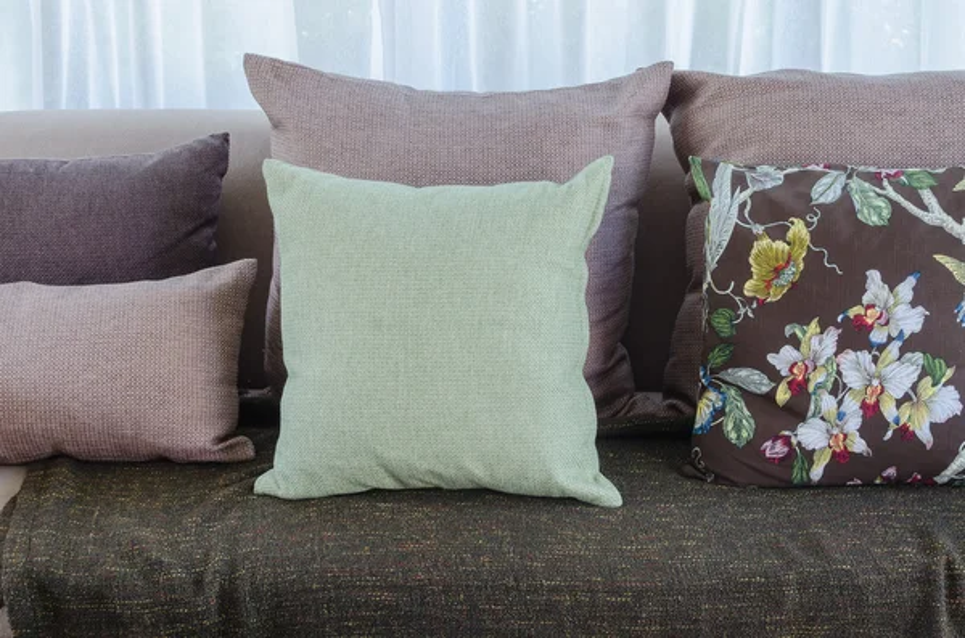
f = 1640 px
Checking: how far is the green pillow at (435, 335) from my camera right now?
201.2 cm.
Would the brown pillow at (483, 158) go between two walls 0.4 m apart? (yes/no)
No.
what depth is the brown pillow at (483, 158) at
224.7 cm.
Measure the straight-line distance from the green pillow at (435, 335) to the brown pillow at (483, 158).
34.1 cm.
